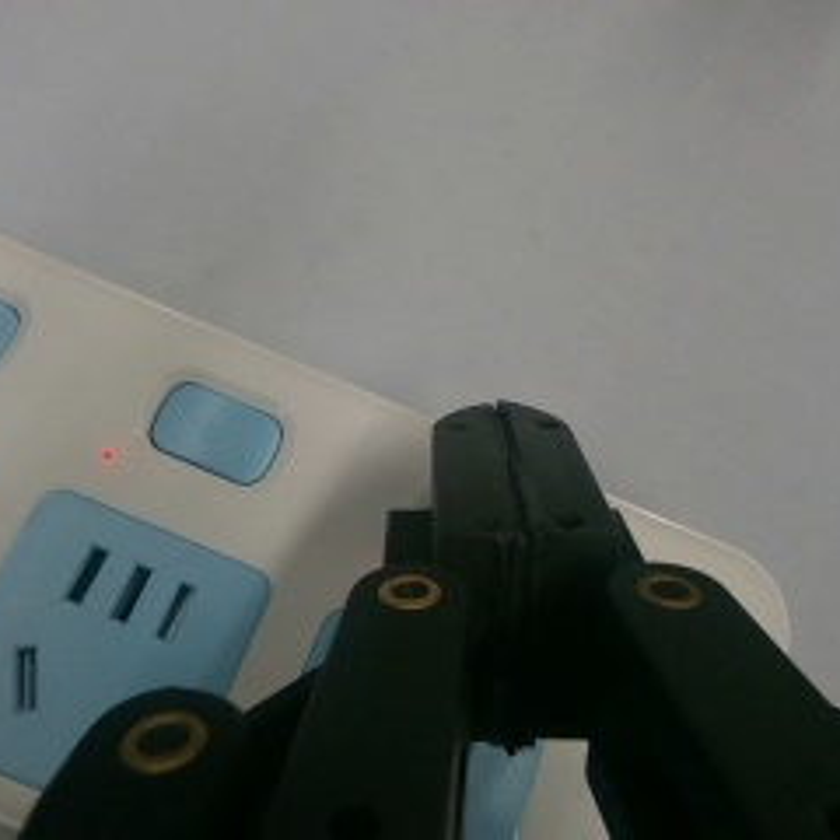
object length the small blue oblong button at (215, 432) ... 1.7 cm
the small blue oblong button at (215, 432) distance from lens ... 11.2 cm
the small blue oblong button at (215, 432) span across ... 1.0 cm
